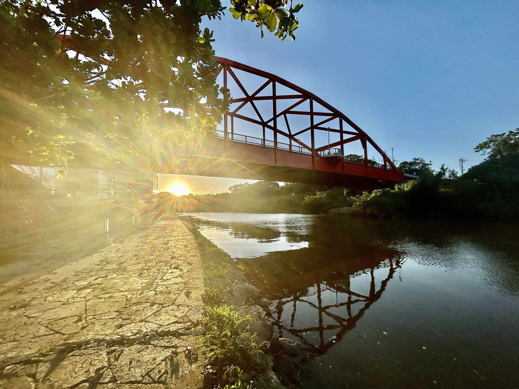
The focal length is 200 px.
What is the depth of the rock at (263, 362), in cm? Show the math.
Opposite edges: (260, 350), (260, 372)
Physical size ≈ 25.3 cm
Apparent size = 372 - 350 = 22 px
Depth = focal length * physical size / apparent size = 200 * 25.3 / 22 = 230.0 cm
